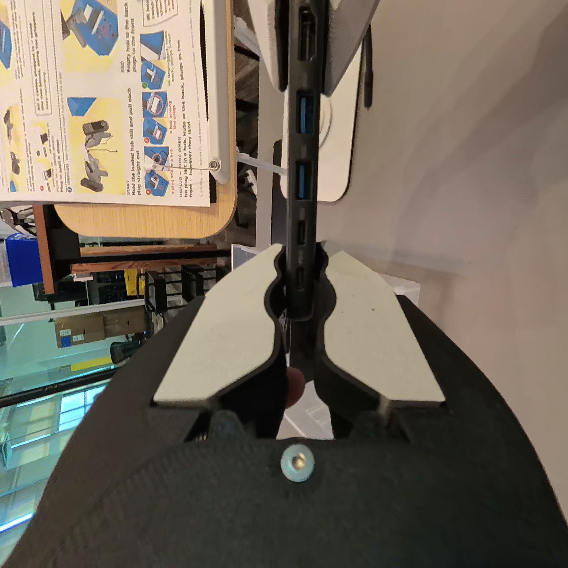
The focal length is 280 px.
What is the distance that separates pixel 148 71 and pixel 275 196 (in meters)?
0.267

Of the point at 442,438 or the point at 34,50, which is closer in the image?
the point at 442,438

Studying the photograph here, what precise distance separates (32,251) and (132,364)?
1591 mm

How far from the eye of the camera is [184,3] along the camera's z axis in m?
0.262

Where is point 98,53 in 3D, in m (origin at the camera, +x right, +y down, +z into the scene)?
(-0.202, -0.256, 0.306)

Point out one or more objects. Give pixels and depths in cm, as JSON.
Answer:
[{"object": "printed instruction sheet", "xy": [94, 74], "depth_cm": 31.2}, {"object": "grey table", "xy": [507, 189], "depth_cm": 22.3}, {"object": "slim dark grey USB hub", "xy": [304, 153], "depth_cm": 9.4}]

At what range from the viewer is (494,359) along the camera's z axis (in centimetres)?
25.0

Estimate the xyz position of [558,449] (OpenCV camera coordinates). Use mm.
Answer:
(224, 134, 220)

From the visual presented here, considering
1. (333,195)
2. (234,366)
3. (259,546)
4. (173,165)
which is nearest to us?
(259,546)

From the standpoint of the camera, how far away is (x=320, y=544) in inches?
1.66

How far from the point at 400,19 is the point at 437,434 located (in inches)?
15.61

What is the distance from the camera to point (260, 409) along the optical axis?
0.077 meters

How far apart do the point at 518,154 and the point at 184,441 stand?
0.978 feet

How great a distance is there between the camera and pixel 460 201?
0.835ft

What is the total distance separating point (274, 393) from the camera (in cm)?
7.8

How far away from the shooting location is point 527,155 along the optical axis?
208 millimetres

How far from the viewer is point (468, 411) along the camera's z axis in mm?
59

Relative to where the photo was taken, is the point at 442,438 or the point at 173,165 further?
the point at 173,165
